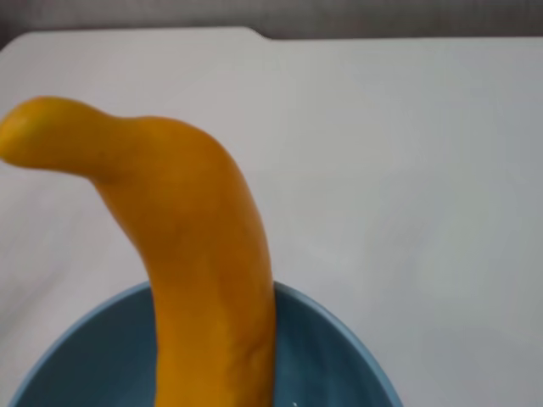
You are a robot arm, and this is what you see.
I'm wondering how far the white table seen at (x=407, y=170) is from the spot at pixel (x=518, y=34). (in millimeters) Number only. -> 177
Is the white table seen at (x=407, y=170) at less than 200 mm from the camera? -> no
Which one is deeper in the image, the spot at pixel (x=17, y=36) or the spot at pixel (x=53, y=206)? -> spot at pixel (x=17, y=36)
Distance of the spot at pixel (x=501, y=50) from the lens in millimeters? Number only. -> 389
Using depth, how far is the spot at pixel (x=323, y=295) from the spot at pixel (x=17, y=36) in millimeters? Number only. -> 597
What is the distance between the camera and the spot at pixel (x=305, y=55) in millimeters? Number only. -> 451
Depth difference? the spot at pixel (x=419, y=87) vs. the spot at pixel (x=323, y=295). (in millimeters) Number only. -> 86
